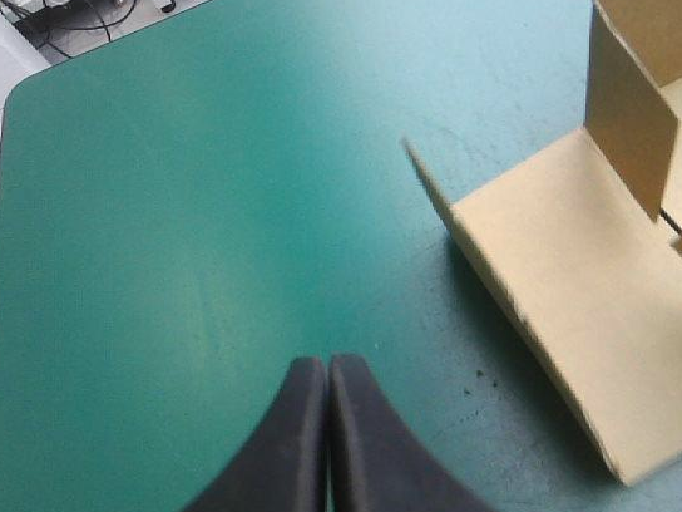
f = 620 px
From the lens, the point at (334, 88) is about 50.4 centimetres away.
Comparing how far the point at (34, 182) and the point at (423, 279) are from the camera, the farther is the point at (34, 182).
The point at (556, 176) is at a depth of 41.1 centimetres.
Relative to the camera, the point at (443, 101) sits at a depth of 46.8 centimetres.
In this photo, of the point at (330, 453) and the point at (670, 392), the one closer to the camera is the point at (330, 453).
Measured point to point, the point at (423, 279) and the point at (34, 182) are 37.1 centimetres apart.
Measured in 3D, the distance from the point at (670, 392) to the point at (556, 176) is 14.7 centimetres.
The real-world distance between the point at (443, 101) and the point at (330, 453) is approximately 40.1 centimetres.
